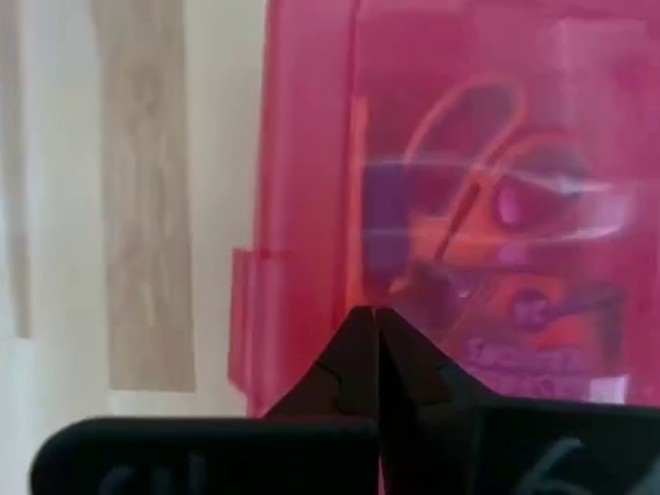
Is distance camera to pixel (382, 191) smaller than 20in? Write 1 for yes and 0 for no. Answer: 1
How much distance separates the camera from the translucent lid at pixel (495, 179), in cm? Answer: 19.6cm
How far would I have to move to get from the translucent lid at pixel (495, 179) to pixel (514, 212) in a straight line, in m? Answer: 0.017m
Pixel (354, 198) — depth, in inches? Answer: 7.7in
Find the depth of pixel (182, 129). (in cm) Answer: 21.9cm
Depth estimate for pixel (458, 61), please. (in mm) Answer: 194mm
